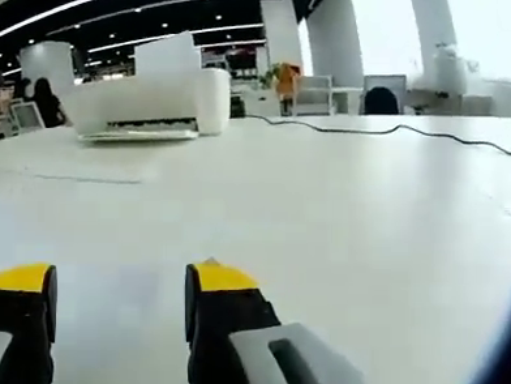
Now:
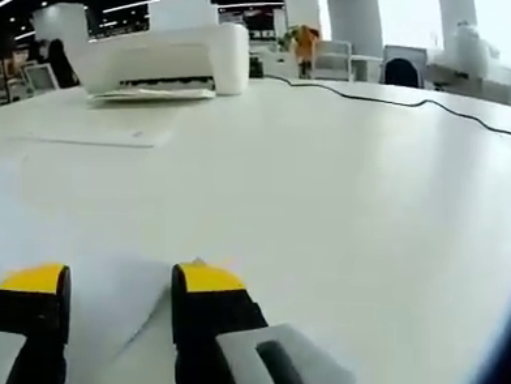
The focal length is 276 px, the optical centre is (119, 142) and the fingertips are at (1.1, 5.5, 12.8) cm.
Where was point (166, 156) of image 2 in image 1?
[154, 190]
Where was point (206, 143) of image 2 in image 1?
[188, 178]
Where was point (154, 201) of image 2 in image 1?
[141, 228]
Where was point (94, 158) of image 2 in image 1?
[85, 192]
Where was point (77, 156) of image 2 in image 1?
[69, 190]
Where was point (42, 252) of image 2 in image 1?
[33, 260]
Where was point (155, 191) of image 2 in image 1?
[142, 219]
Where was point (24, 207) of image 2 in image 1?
[20, 232]
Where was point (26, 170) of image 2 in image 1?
[20, 200]
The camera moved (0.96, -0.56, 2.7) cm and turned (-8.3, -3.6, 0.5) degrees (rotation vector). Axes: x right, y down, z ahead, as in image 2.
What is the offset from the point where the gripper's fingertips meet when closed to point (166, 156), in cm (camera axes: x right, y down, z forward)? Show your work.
Same point in image 1: (154, 190)
Lens distortion: small
Corrected for the turn = (154, 190) rotated by (8.3, 3.6, -0.5) degrees = (171, 149)
Parallax in y = 149 - 156 = -7 px, too small to triangulate
Depth by eye: about 27.8 cm
Right of the camera = (x - centre x) * depth / focal length = (166 - 119) * 27.8 / 276 = 4.7 cm
Down from the camera = (y - centre y) * depth / focal length = (156 - 142) * 27.8 / 276 = 1.4 cm
From the fingertips = (right, down, depth) - fingertips = (4.7, 1.4, 27.8) - (1.1, 5.5, 12.8) = (3.6, -4.1, 15.0) cm
Between the fingers? no
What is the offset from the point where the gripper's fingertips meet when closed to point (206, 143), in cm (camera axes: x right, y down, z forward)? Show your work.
Same point in image 1: (188, 178)
Lens distortion: small
Corrected for the turn = (188, 178) rotated by (8.3, 3.6, -0.5) degrees = (206, 137)
Parallax in y = 137 - 143 = -6 px, too small to triangulate
Depth by eye: about 29.6 cm
Right of the camera: about 9.7 cm
Down from the camera: about 0.1 cm
From the fingertips = (right, down, depth) - fingertips = (9.7, 0.1, 29.6) - (1.1, 5.5, 12.8) = (8.6, -5.4, 16.8) cm
Between the fingers? no
